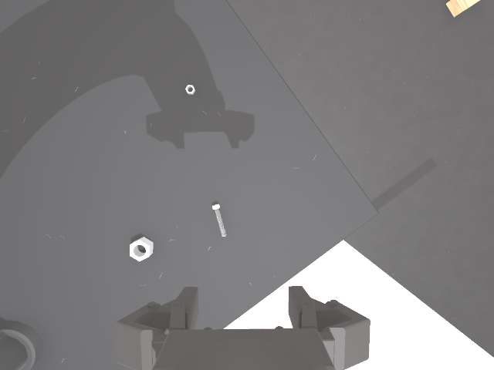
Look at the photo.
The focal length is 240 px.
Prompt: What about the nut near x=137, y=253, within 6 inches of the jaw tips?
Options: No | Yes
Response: No

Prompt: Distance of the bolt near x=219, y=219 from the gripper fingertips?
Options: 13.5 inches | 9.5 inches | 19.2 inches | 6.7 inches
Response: 9.5 inches

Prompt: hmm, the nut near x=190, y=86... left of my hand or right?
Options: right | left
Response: left

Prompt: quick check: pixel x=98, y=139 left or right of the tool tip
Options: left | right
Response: left

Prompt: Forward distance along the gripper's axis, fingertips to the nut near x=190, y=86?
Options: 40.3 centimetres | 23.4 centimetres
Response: 23.4 centimetres

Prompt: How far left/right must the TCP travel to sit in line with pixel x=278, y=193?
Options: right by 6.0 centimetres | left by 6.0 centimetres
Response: right by 6.0 centimetres

